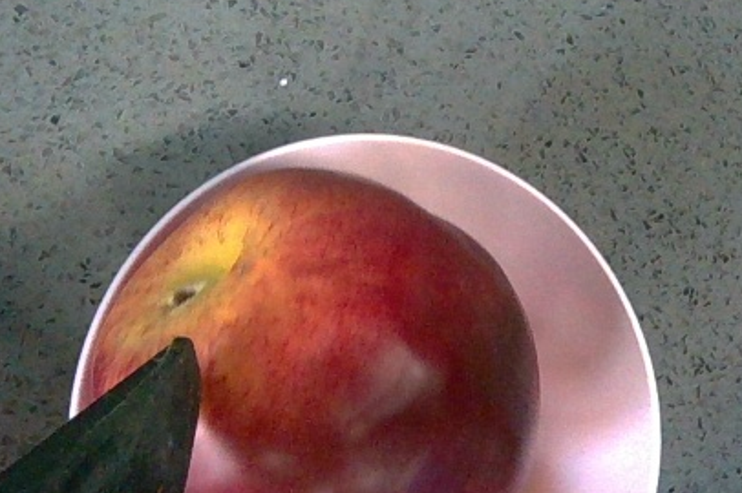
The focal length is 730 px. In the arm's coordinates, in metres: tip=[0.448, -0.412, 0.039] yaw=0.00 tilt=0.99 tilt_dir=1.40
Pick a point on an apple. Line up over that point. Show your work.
Apple: pixel (360, 338)
Going straight down, the gripper lands at: (463, 383)
Error right in the picture ≈ -0.016 m
Error up in the picture ≈ 0.005 m
Picture right, in the arm's axes = (cos(yaw), sin(yaw)) = (cos(0.00), sin(0.00)) = (1.000, 0.000)
Picture up, in the arm's axes = (-sin(yaw), cos(yaw)) = (0.000, 1.000)
Move = error right * picture right + error up * picture up = -0.016 * (1.000, 0.000) + 0.005 * (0.000, 1.000) = (-0.016, 0.005) m
Target = tip + move = (0.448, -0.412) + (-0.016, 0.005) = (0.432, -0.407) m
Length of the move = sqrt((-0.016)^2 + 0.005^2) = 0.017 m
Lined up before moving (within 0.02 m)? 0.017 < 0.02, so yes
